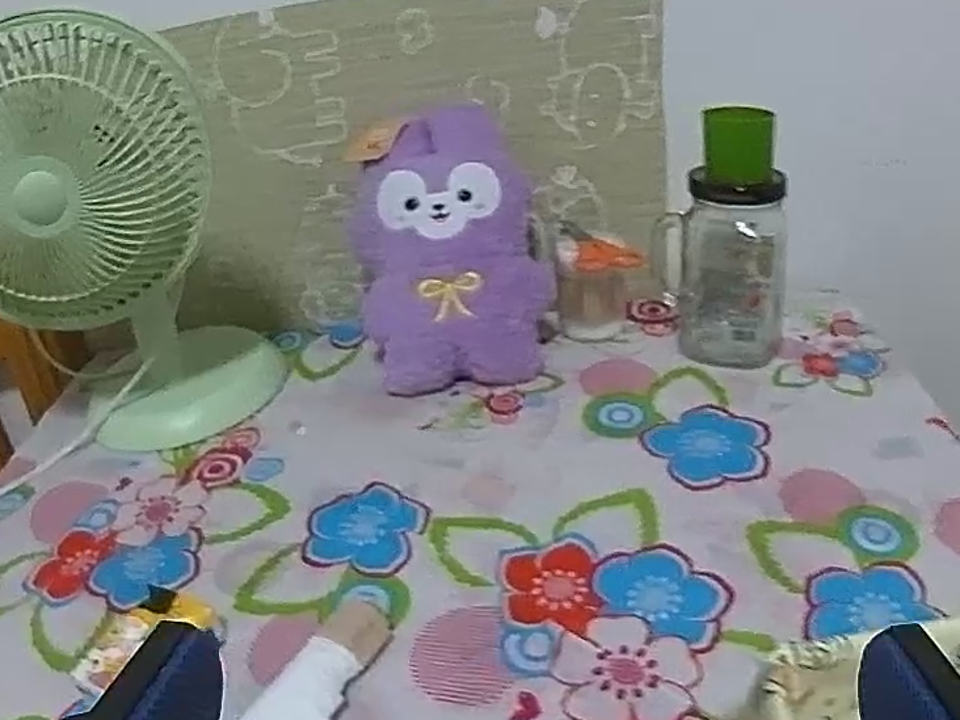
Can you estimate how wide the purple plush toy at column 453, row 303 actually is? Roughly 12.2 cm
